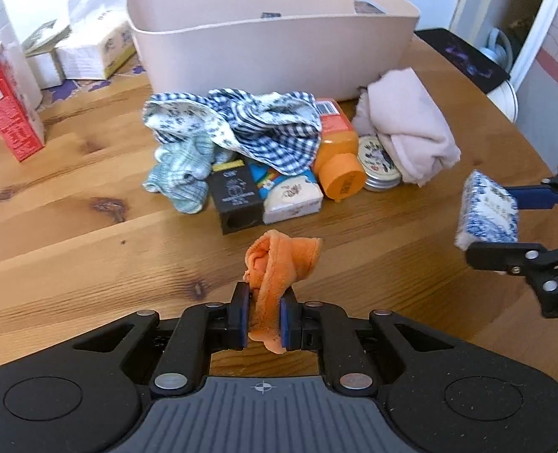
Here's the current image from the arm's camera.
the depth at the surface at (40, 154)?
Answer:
0.276 m
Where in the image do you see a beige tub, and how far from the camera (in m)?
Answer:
(273, 53), 0.240 m
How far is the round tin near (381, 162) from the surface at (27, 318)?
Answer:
0.352 m
